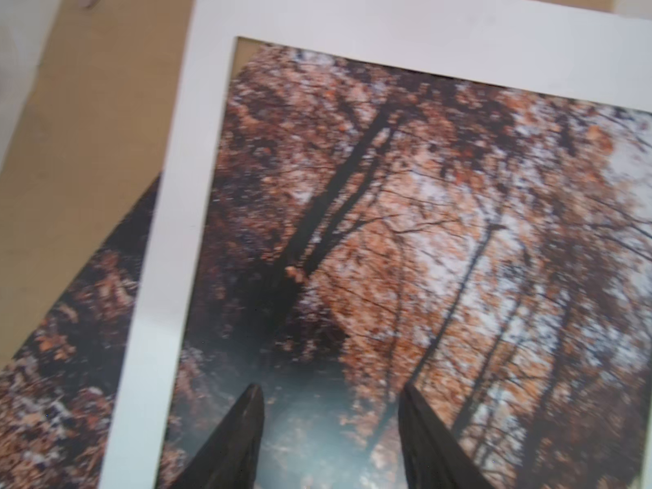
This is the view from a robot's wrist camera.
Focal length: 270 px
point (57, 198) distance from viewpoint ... 14.8 centimetres
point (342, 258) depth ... 14.8 centimetres
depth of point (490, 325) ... 14.6 centimetres
